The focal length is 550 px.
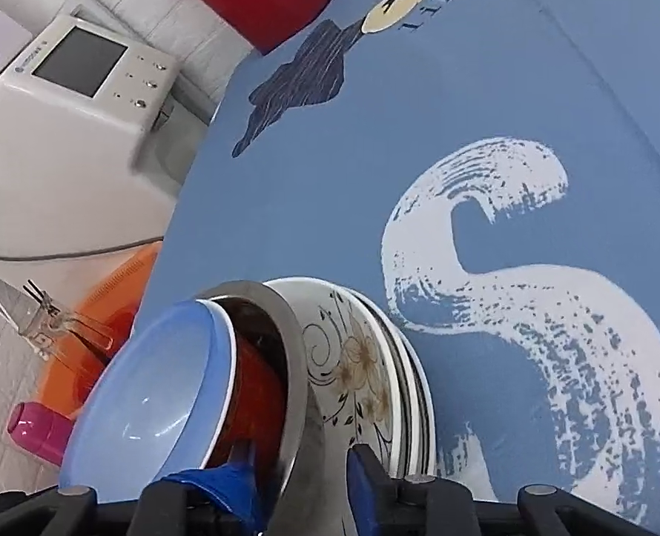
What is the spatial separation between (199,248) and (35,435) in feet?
1.155

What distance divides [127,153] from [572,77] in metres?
0.602

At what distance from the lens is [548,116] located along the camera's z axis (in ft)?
0.838

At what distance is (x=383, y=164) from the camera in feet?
1.113

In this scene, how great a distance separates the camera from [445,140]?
12.06 inches

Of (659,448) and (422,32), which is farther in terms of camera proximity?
(422,32)

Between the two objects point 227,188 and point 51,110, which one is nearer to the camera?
point 227,188

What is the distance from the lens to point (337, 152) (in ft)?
1.287

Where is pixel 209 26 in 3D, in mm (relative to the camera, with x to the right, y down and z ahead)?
(-185, -387, 807)

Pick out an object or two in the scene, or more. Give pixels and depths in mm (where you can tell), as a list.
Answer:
- steel bowl [298,428]
- red bowl [257,399]
- floral plate [365,384]: 192 mm

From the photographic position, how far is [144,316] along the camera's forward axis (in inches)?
18.81

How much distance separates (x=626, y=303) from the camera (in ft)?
0.570

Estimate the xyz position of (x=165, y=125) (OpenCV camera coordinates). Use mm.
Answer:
(-257, -229, 831)

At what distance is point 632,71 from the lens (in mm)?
230

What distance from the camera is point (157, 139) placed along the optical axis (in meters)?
0.801

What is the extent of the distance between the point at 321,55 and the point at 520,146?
358 millimetres

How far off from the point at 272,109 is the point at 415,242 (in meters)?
0.341

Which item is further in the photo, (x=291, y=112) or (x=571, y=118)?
(x=291, y=112)
